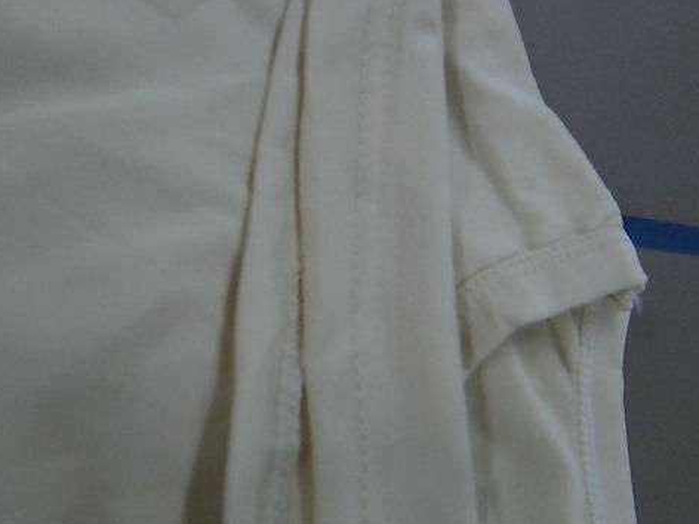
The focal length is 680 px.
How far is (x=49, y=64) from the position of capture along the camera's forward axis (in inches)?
5.72

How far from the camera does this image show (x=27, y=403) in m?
0.134

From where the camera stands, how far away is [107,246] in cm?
14.2

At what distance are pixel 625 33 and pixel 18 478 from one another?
0.214 meters

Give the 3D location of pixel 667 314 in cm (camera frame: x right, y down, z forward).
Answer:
(9.9, 1.6, 20.8)

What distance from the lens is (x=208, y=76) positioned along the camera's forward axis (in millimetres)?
157

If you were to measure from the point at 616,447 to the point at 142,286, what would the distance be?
0.133m

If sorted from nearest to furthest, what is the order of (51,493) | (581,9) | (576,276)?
(51,493) → (576,276) → (581,9)

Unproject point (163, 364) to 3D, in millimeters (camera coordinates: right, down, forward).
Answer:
(-38, 21, 142)

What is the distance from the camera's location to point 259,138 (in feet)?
0.519

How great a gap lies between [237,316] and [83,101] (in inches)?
2.15

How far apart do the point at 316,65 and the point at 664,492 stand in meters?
0.155

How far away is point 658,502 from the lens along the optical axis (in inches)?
7.62

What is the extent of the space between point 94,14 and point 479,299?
0.356ft

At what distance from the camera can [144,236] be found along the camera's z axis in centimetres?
14.5

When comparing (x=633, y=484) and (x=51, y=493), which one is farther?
(x=633, y=484)

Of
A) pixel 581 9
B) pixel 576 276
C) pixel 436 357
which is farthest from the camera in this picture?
pixel 581 9

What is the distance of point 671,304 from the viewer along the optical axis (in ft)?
0.685

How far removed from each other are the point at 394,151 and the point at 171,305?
65mm

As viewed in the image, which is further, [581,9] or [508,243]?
[581,9]

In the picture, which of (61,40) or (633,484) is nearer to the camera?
(61,40)

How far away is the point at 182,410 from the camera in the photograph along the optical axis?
142 millimetres

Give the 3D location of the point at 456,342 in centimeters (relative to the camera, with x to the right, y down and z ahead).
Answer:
(2.5, 1.9, 16.1)
